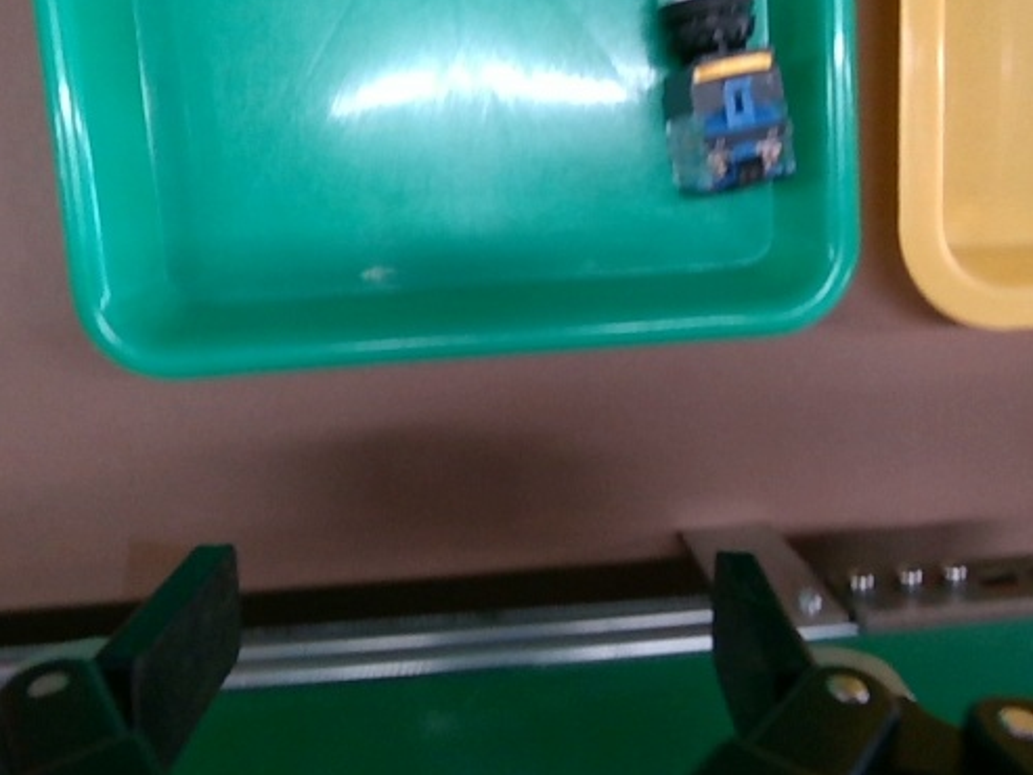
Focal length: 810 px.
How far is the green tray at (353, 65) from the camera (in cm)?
25.2
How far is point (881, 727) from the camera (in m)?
0.097
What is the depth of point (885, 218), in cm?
28.7
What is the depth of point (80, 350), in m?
0.281
